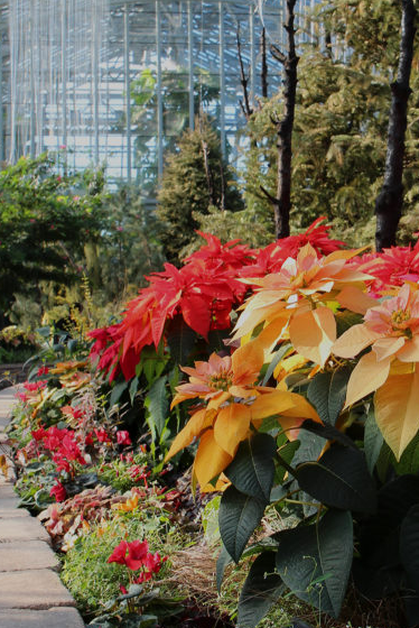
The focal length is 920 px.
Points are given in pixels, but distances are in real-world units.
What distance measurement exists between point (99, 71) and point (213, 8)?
11.0 ft

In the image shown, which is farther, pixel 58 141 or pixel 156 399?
pixel 58 141

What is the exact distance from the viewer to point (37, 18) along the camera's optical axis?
1630 cm

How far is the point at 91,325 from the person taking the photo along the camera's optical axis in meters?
5.07

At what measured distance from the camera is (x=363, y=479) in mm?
1268

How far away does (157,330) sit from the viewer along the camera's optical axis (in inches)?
74.9

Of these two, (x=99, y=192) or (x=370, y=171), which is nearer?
(x=370, y=171)

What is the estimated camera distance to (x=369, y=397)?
1480 mm

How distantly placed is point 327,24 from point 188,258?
5741mm

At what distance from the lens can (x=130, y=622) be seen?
1629mm

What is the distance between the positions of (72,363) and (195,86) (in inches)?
629

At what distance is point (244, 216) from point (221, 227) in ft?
0.67

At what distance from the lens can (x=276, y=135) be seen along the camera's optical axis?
6.96 m

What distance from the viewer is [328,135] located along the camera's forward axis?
7.09 m

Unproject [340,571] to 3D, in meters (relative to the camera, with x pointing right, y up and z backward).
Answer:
(0.17, -0.34, -1.21)

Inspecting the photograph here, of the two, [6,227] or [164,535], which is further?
[6,227]

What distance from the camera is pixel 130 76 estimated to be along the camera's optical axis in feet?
63.2

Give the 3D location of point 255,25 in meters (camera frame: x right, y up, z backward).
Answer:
(0.99, 6.18, -19.59)

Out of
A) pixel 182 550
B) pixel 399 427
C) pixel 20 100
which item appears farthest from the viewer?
pixel 20 100

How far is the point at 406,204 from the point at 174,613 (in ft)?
19.3

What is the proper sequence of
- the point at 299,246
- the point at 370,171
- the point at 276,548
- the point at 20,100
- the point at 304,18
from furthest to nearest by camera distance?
the point at 20,100
the point at 304,18
the point at 370,171
the point at 299,246
the point at 276,548

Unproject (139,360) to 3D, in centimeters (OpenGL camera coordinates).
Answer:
(-17, -11, -222)

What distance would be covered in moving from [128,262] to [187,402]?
11.0 m
